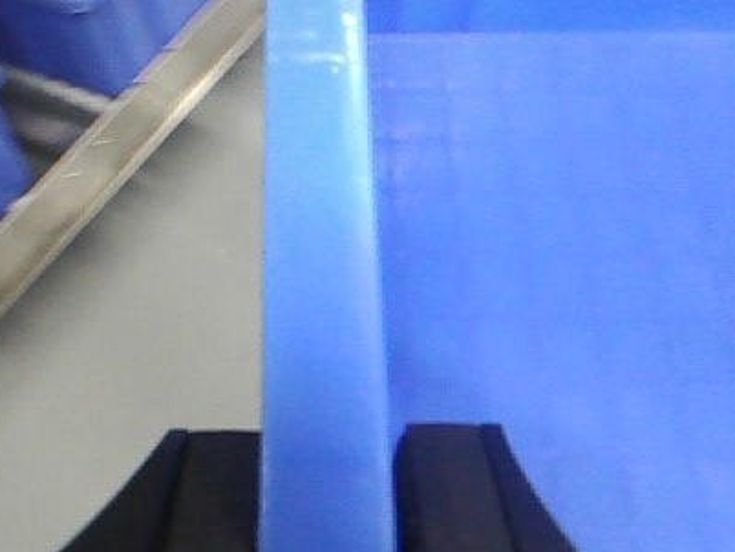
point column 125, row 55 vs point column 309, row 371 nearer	Point column 309, row 371.
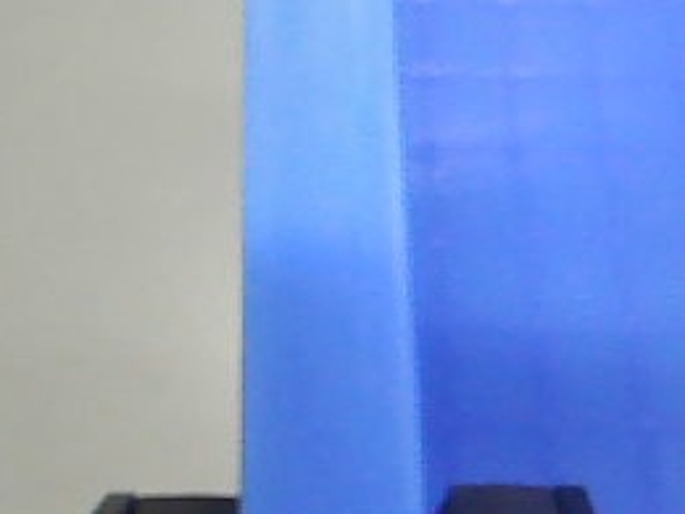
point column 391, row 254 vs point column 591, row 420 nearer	Point column 391, row 254.
